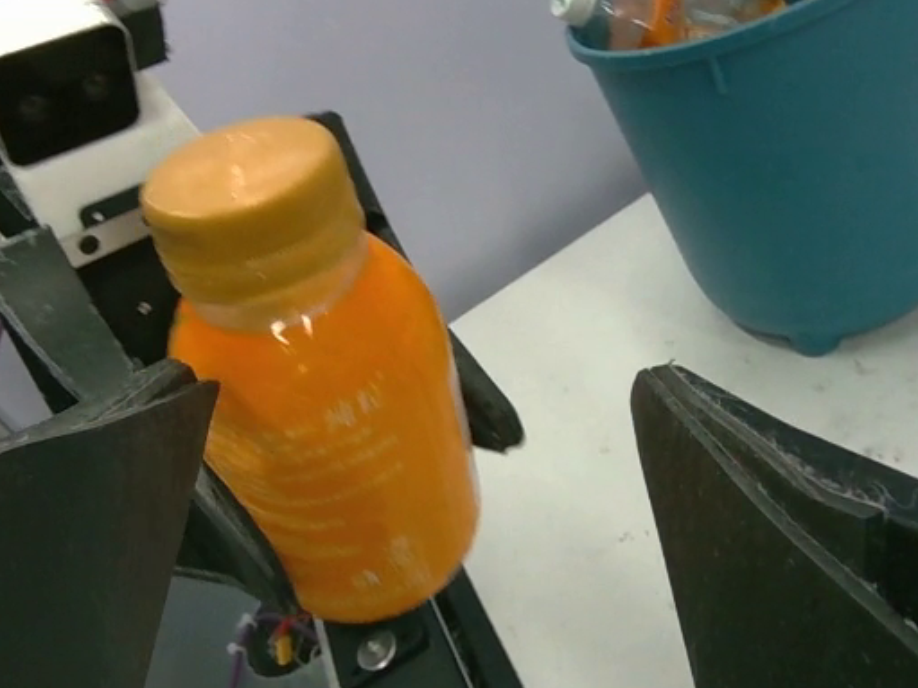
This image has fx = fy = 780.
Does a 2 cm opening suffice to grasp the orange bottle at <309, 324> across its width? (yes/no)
No.
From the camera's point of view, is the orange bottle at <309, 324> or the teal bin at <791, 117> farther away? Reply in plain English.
It would be the teal bin.
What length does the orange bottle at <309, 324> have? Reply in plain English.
It's about 11.4 cm long.
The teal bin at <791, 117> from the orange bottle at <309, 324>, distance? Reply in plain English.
roughly 39.7 cm
